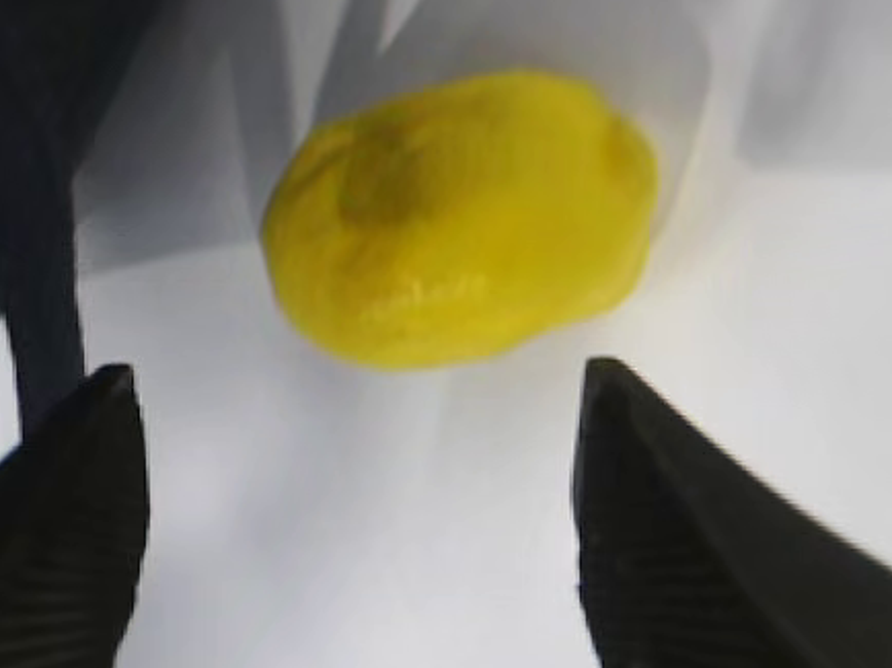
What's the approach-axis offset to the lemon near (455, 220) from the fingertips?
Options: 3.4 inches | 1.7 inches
1.7 inches
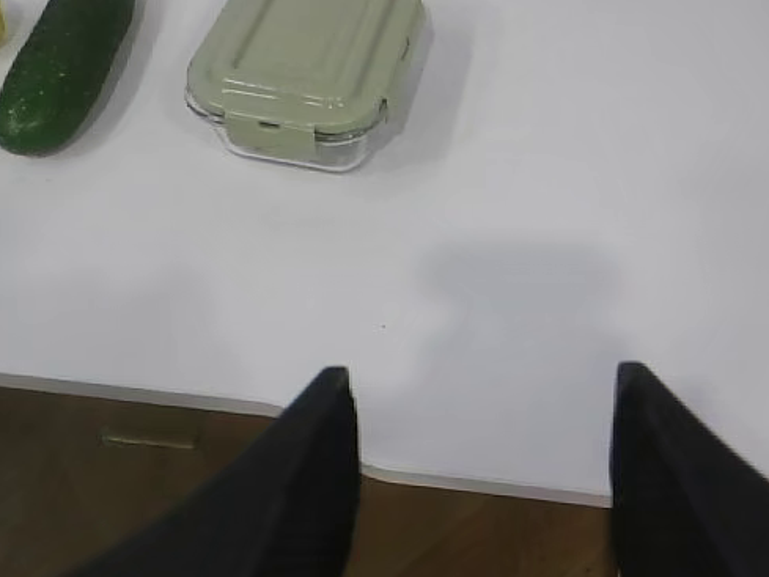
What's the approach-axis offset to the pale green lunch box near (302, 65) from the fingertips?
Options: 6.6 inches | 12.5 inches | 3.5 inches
12.5 inches
